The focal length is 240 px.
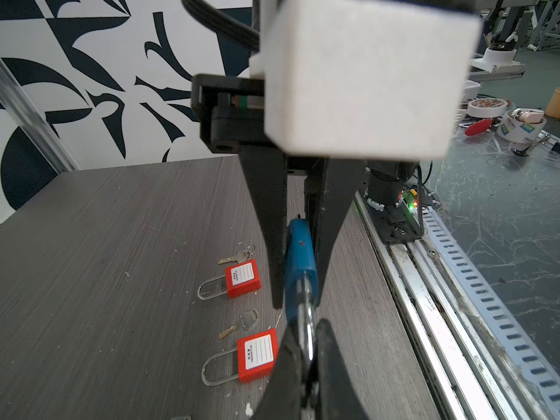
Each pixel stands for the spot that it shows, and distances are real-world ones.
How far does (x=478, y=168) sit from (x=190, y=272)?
0.62m

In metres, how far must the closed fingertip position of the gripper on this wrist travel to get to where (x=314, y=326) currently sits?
0.02

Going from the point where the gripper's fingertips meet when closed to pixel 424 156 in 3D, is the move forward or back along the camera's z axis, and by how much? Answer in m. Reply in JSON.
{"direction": "back", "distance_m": 0.047}

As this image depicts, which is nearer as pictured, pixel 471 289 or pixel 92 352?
pixel 471 289

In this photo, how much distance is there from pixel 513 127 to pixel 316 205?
0.72m

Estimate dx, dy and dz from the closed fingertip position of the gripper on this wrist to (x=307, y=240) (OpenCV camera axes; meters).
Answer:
(0.003, -0.034, 0.017)

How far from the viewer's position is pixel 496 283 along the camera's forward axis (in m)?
0.30

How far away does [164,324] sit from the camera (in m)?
0.34

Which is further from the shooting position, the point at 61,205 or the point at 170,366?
the point at 61,205

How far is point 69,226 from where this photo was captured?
0.51 metres

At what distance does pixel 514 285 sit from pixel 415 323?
0.16 meters

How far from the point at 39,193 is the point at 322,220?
0.76 metres

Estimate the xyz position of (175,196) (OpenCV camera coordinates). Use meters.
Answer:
(-0.222, -0.029, 0.543)

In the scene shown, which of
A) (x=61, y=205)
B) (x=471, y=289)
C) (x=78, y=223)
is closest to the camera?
(x=471, y=289)

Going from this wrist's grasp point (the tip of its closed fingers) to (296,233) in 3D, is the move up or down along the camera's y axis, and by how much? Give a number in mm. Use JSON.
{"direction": "up", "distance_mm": 37}

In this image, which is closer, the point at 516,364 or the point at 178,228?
the point at 516,364

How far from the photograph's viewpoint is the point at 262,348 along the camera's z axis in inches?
10.93

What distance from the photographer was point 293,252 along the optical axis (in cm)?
10.8

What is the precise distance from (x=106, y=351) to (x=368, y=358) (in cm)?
32.1

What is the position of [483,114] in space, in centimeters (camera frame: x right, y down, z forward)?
(57.1, -25.1, 58.5)

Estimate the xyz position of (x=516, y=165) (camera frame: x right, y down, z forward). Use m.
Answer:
(0.537, -0.094, 0.468)

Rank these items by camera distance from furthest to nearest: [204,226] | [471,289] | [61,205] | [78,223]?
[61,205], [78,223], [204,226], [471,289]

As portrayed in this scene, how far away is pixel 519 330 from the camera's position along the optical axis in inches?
10.19

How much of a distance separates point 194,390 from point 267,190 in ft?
0.90

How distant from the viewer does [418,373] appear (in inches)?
9.98

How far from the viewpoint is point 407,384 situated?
24.8 centimetres

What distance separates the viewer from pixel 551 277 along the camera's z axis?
0.961 ft
